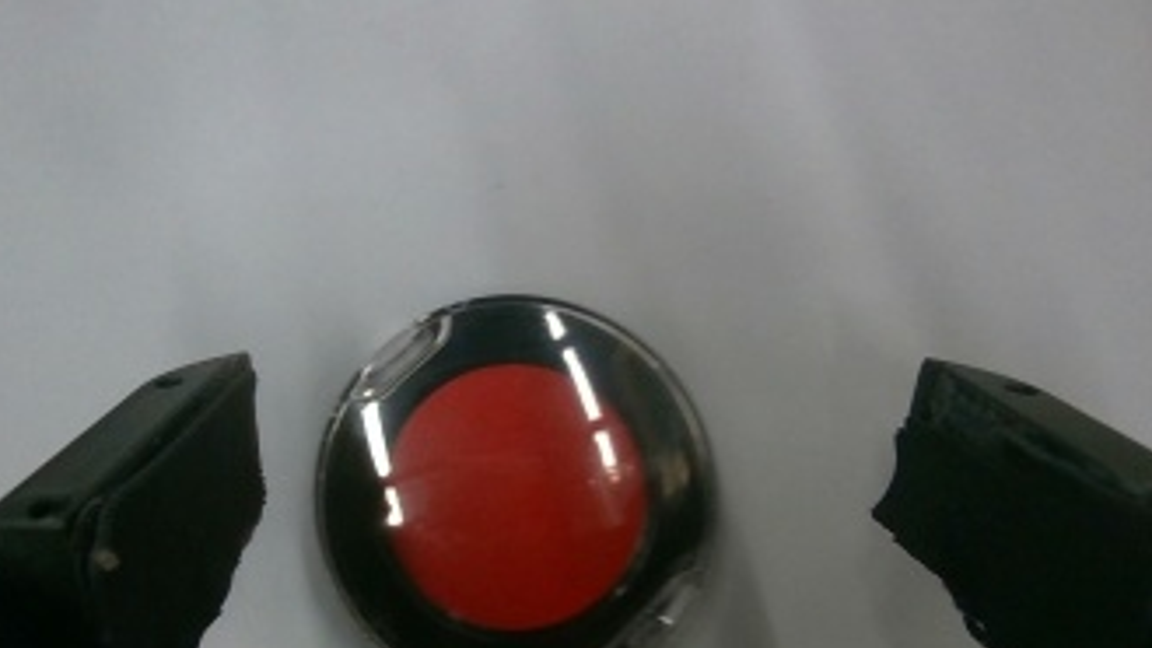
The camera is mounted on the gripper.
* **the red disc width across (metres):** 0.04
